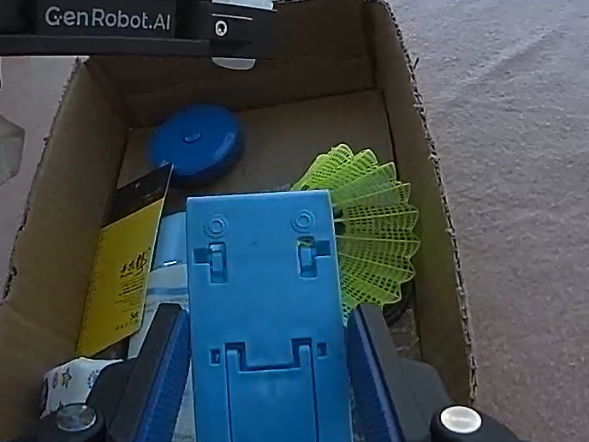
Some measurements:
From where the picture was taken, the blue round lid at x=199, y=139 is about 271 mm away.
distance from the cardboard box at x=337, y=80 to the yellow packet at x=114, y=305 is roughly 162 mm
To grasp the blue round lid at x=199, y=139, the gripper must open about 42 mm.
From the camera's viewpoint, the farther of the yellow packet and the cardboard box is the cardboard box.
